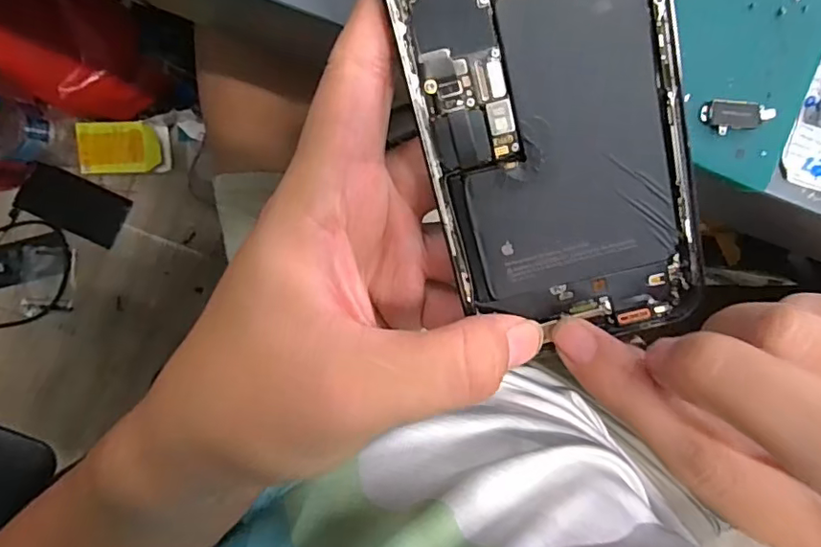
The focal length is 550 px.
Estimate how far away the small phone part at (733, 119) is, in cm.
21.7
